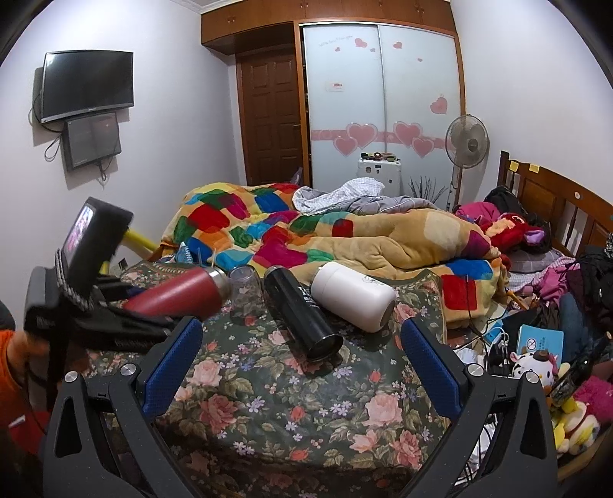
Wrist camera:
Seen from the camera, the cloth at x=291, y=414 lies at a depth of 0.272 m.
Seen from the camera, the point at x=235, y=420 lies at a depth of 0.263 m.
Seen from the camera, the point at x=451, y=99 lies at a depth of 1.521 m.
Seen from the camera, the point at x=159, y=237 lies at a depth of 1.657 m.
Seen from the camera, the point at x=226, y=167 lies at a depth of 2.677 m.
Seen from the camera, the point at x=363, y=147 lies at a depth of 1.998 m.
